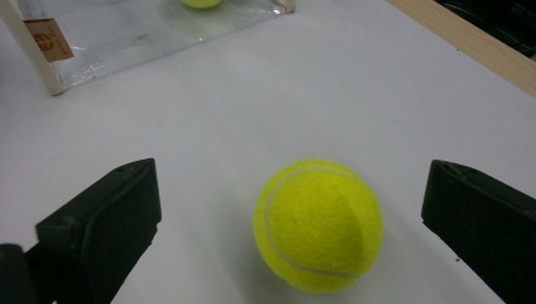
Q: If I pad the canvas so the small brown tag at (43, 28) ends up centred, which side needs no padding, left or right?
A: Right
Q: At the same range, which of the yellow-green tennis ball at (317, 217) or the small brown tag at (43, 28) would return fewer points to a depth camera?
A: The small brown tag
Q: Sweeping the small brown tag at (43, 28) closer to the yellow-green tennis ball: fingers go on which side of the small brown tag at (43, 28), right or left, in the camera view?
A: Left
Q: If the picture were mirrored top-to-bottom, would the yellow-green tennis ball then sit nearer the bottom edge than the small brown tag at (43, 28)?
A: No
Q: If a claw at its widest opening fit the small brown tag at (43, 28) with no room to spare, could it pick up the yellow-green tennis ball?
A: No
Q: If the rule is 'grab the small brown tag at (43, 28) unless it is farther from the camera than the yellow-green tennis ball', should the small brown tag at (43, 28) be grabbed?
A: No
